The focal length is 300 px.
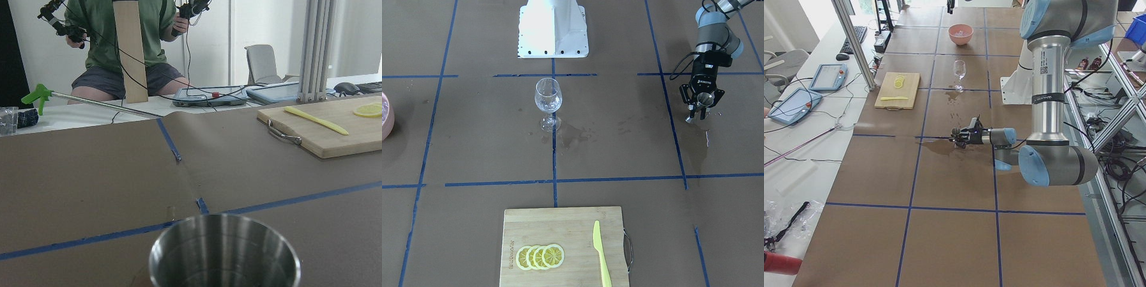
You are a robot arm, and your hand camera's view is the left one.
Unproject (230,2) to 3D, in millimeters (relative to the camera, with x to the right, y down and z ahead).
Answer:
(334, -1199, 2537)

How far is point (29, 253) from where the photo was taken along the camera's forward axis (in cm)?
29.6

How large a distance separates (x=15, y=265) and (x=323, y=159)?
0.422 meters

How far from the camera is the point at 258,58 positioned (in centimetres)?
220.3

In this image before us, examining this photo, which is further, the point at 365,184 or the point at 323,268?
the point at 365,184

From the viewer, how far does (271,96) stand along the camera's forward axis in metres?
1.143

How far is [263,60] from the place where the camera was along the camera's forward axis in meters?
2.258

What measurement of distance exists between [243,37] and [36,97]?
201.9 centimetres

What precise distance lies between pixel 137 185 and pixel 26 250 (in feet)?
0.502

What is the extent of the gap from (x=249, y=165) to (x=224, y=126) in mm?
185

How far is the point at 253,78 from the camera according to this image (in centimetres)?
216.7

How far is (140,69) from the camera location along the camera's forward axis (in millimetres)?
1231

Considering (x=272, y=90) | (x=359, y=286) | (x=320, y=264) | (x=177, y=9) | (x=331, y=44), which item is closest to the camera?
(x=359, y=286)

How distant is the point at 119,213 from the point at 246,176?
7.15 inches

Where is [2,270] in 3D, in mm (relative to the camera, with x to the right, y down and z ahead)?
(-178, 120, 276)

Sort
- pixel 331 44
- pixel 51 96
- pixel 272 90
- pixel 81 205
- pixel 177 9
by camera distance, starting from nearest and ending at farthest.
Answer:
pixel 81 205
pixel 331 44
pixel 51 96
pixel 272 90
pixel 177 9

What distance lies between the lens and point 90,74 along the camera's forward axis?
4.858 ft

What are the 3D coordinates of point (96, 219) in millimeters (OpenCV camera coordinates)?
(-109, 88, 344)

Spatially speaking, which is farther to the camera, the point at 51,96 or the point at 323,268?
the point at 51,96

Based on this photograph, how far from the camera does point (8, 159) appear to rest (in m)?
0.518

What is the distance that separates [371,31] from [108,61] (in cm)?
207.4

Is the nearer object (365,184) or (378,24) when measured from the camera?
(365,184)

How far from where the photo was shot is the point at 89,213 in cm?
35.7
